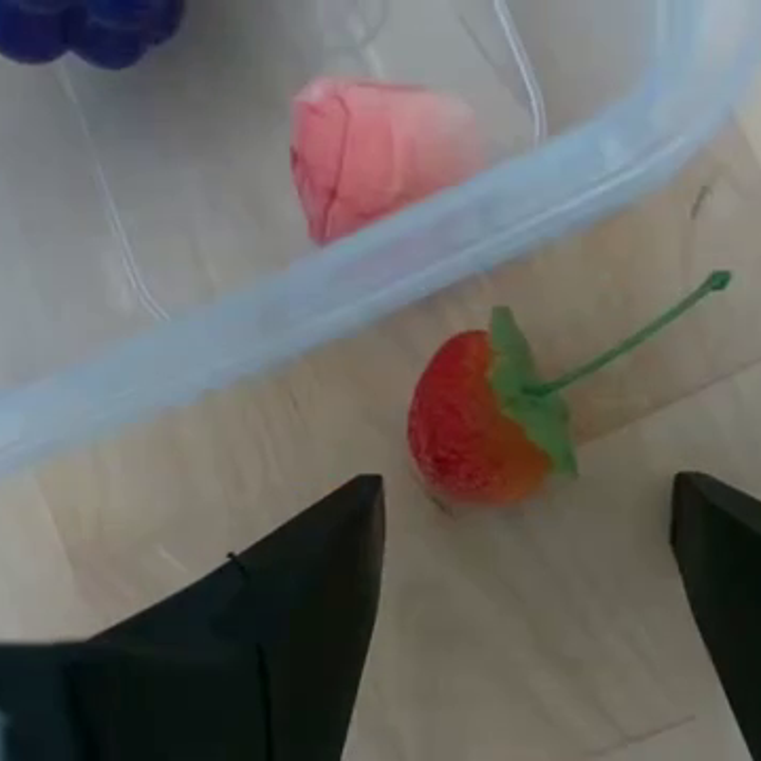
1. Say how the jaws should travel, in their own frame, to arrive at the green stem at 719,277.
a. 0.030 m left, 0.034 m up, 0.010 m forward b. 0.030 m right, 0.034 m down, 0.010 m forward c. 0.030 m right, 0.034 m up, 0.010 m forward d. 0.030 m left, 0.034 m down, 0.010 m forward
c.
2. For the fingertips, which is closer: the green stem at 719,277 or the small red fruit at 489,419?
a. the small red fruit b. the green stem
a.
